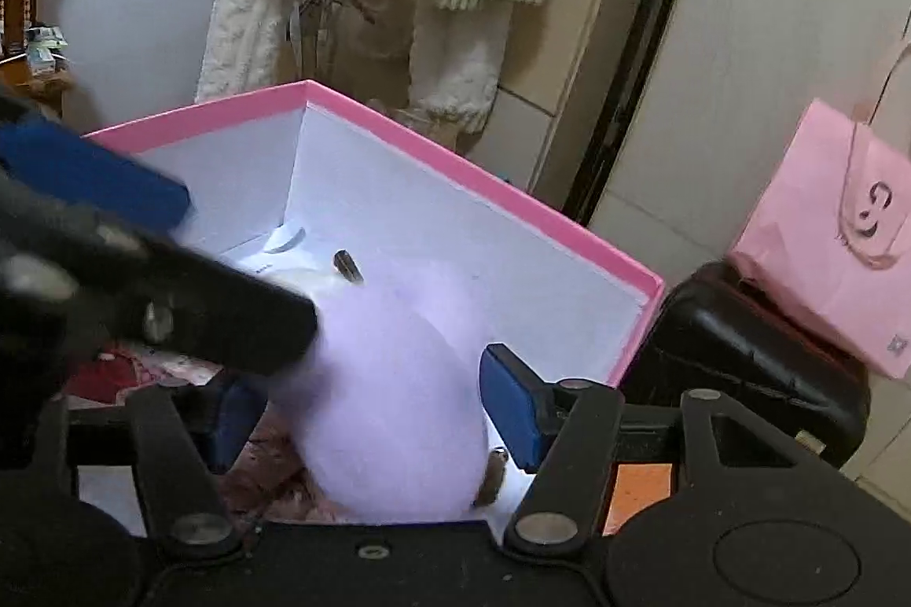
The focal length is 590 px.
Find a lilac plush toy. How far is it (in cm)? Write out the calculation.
Position in the image: (383, 415)
Edges: (270, 393), (479, 393)
Size in pixels = 479 - 270 = 209 px
Real size: about 4.8 cm
Distance from the camera = focal length * real size / size in pixels = 590 * 4.8 / 209 = 13.6 cm
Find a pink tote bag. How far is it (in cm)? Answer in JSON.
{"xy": [854, 240], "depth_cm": 56.5}
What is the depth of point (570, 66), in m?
1.02
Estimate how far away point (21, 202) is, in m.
0.06
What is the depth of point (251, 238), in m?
0.34
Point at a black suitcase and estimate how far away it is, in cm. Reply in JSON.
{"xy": [715, 333], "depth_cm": 65.2}
